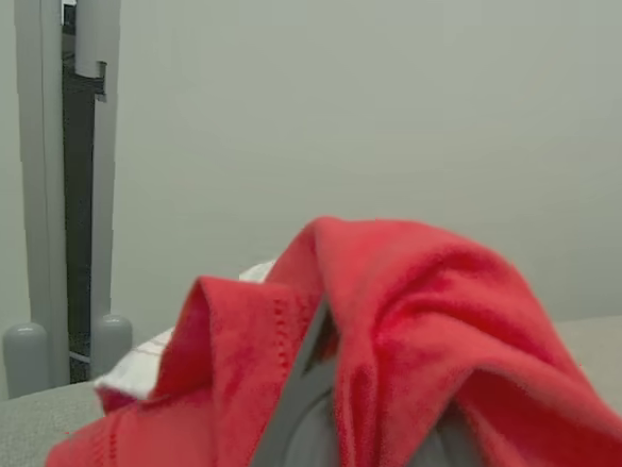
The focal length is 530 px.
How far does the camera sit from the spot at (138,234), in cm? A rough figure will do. 55
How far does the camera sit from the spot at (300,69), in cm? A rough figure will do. 55
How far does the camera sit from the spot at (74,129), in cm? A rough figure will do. 49
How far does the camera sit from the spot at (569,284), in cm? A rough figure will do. 93
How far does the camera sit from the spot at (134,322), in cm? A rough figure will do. 59
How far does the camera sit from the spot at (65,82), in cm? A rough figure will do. 48
